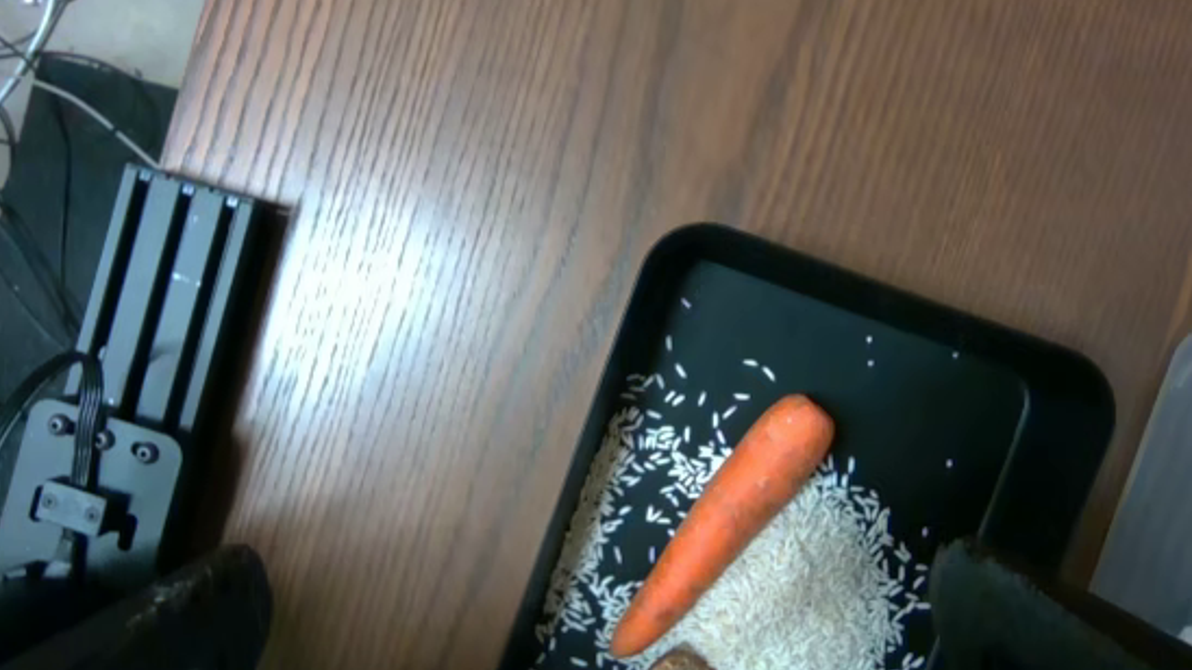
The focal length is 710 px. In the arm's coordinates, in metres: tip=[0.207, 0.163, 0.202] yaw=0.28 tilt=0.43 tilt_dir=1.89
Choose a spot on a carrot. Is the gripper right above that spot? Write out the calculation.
Carrot: at (762, 477)
Going straight down, the gripper lands at: (607, 401)
Offset right in the picture ≈ 0.062 m
Offset up in the picture ≈ -0.028 m
Picture right, in the arm's axes = (cos(yaw), sin(yaw)) = (cos(0.28), sin(0.28)) = (0.961, 0.276)
Picture up, in the arm's axes = (-sin(yaw), cos(yaw)) = (-0.276, 0.961)
Move = offset right × picture right + offset up × picture up = 0.062 × (0.961, 0.276) + (-0.028) × (-0.276, 0.961) = (0.067, -0.010) m
Target = tip + move = (0.207, 0.163) + (0.067, -0.010) = (0.274, 0.153) m
Length of the move = √(0.067² + (-0.010)²) = 0.068 m
Lined up (within 0.02 m)? 0.068 ≥ 0.02, so no
